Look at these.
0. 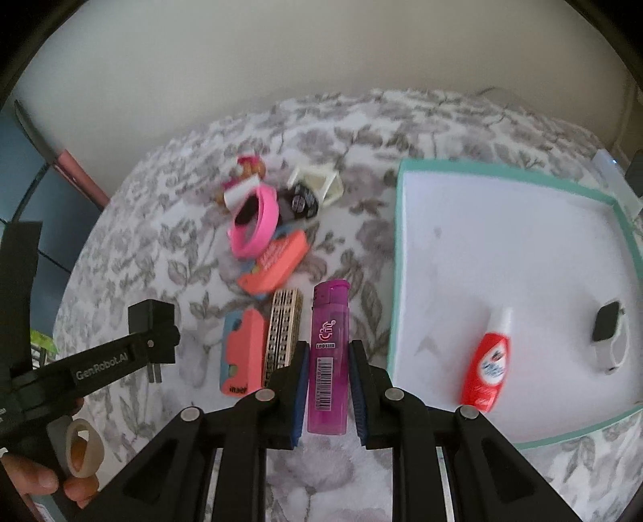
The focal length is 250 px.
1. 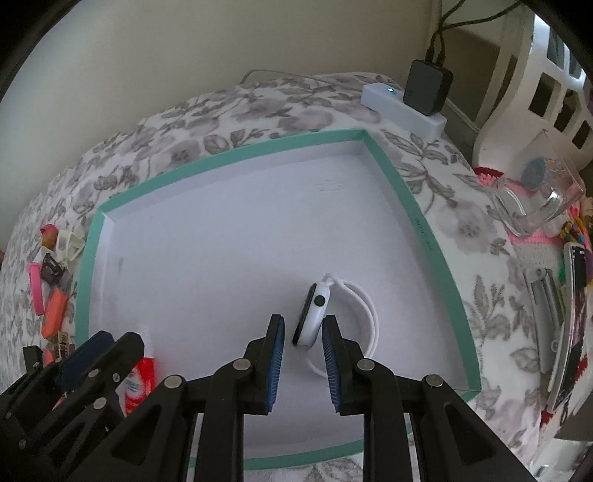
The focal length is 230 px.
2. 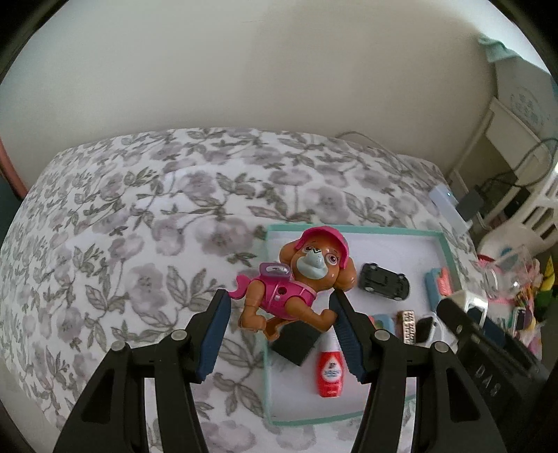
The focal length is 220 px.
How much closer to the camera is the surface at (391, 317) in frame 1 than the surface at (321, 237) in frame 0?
0.087 m.
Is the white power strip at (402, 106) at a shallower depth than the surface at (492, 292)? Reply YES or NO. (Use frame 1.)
NO.
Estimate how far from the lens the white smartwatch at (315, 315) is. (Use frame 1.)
0.112 m.
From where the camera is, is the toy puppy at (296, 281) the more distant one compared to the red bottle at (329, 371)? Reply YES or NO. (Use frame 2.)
NO.
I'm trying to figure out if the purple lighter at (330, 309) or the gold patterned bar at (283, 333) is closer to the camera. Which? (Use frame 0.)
The purple lighter.
